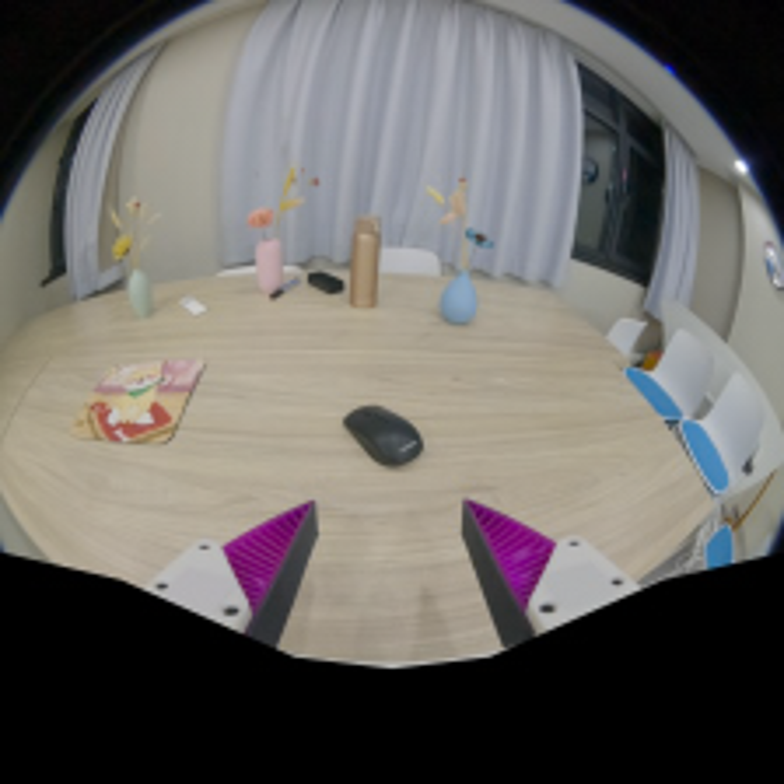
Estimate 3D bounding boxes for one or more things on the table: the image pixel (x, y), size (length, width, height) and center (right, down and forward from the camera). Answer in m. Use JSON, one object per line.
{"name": "black computer mouse", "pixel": [383, 435], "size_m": [0.095, 0.055, 0.031], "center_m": [-0.012, 0.054, 0.368]}

